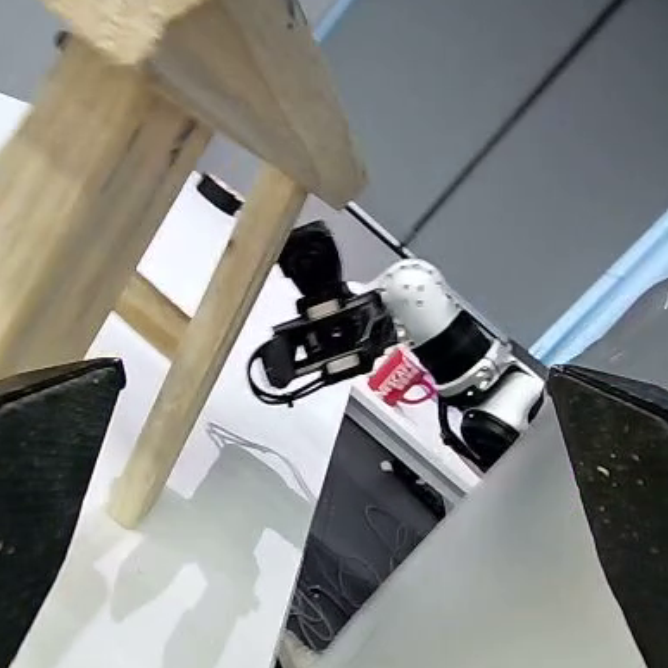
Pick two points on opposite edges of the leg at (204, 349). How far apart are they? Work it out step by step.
Actual size ≈ 2.4 cm
Endpoints: (183, 339), (225, 359)
Size in the image = √((225 − 183)² + (359 − 339)²) = 47 px
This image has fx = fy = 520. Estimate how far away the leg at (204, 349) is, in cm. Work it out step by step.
Distance from the camera = focal length × actual size / size in the image = 520 × 2.4 / 47 = 26.6 cm
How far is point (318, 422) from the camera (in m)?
0.592
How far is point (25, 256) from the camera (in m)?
0.129
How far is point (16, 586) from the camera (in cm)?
7.0
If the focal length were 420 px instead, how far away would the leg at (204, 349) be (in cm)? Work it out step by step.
Distance from the camera = focal length × actual size / size in the image = 420 × 2.4 / 47 = 21.4 cm
